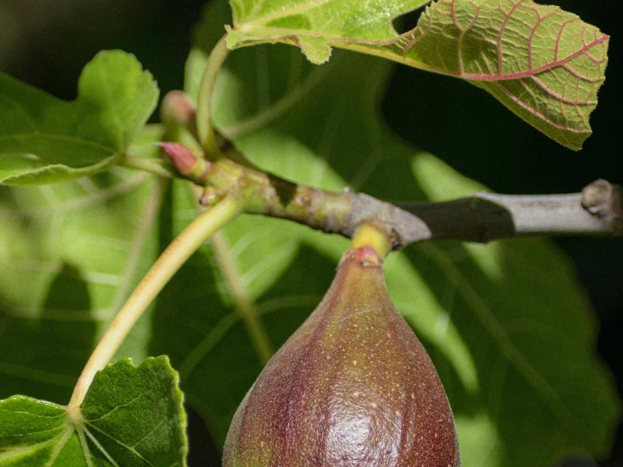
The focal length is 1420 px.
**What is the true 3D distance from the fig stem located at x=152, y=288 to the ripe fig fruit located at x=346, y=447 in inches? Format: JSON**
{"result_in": 2.1}

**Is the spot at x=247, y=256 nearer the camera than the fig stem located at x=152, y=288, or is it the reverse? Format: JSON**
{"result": "fig stem located at x=152, y=288"}

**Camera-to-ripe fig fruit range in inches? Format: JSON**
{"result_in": 9.5}

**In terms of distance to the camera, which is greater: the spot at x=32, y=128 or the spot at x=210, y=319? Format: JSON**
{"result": "spot at x=210, y=319"}

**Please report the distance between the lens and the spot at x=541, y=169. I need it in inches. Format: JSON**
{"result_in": 15.7}

